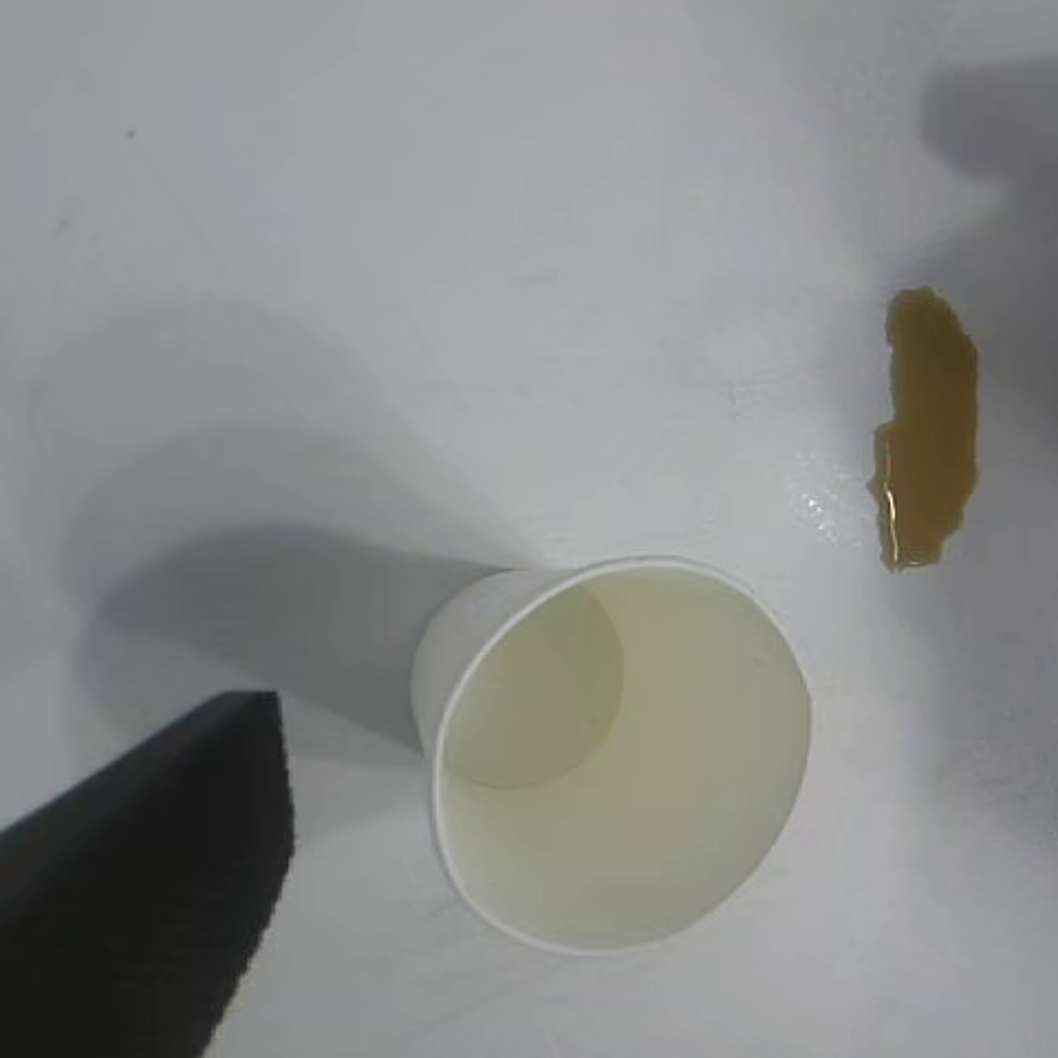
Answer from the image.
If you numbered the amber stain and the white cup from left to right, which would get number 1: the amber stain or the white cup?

The white cup

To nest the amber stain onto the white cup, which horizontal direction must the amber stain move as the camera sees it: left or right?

Left

